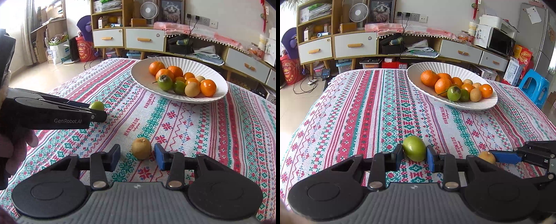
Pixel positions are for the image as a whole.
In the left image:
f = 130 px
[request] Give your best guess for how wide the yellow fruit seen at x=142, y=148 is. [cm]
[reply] 1.8 centimetres
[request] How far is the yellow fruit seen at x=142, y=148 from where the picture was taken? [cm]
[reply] 11.1 centimetres
